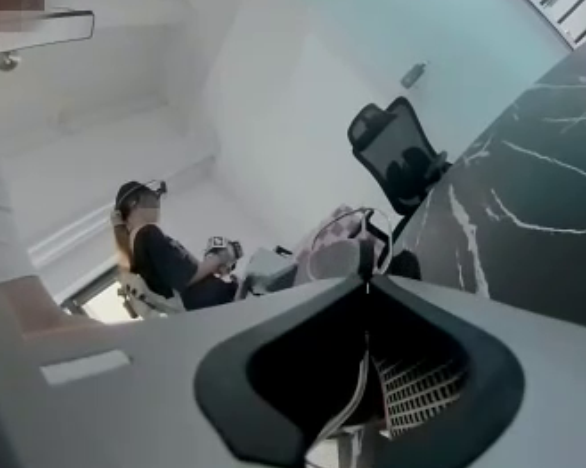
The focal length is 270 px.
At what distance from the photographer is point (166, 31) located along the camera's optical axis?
2.488m

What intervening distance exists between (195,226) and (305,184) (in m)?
1.306

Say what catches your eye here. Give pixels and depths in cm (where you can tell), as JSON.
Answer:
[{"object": "glasses", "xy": [360, 381]}, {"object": "seated person", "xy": [152, 253]}, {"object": "office chair", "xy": [392, 150], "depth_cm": 145.9}]

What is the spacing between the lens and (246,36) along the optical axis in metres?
1.933

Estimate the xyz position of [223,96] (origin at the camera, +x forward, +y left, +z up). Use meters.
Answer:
(2.459, 0.745, 1.284)

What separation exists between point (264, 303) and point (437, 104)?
1.755 meters

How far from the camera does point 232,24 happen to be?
6.405 ft

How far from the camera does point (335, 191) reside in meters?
2.248

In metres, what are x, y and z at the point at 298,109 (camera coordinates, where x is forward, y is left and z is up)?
(2.024, -0.007, 0.986)

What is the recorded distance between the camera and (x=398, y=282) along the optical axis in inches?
4.10

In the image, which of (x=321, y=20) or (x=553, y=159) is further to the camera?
(x=321, y=20)

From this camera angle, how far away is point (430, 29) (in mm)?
1126

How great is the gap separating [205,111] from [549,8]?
3.267 m

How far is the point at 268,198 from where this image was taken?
281.8 centimetres

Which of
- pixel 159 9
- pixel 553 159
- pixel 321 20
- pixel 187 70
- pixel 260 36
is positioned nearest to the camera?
pixel 553 159

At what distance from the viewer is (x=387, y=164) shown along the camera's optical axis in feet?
5.015

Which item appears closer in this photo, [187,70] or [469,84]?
[469,84]

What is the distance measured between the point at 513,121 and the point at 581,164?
11.52 inches
